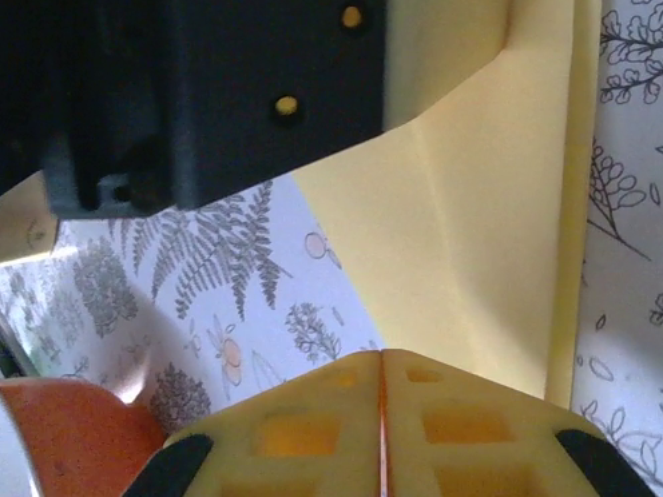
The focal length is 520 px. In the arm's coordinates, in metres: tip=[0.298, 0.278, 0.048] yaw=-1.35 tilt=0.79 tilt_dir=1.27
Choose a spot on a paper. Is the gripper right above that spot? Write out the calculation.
Paper: pixel (439, 213)
Spot straight below the gripper: (482, 320)
Error right in the image ~ -0.011 m
Error up in the image ~ 0.024 m
Image right, in the arm's axes = (cos(yaw), sin(yaw)) = (cos(-1.35), sin(-1.35)) = (0.219, -0.976)
Image up, in the arm's axes = (-sin(yaw), cos(yaw)) = (0.976, 0.219)
Move = error right * image right + error up * image up = -0.011 * (0.219, -0.976) + 0.024 * (0.976, 0.219) = (0.021, 0.016) m
Target = tip + move = (0.298, 0.278) + (0.021, 0.016) = (0.319, 0.294) m
Length of the move = sqrt(0.021**2 + 0.016**2) = 0.026 m
Lined up (within 0.02 m)? 0.026 >= 0.02, so no
